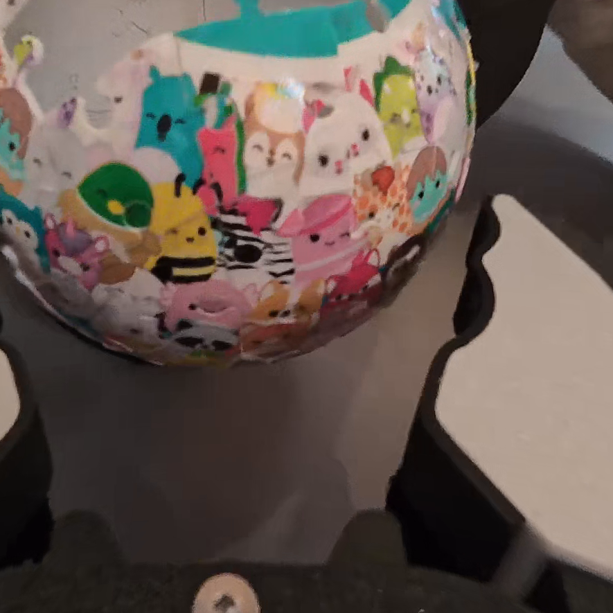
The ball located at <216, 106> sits 82 millimetres from the camera.
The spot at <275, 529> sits 185 millimetres from the camera.
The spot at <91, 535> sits 59 millimetres from the camera.
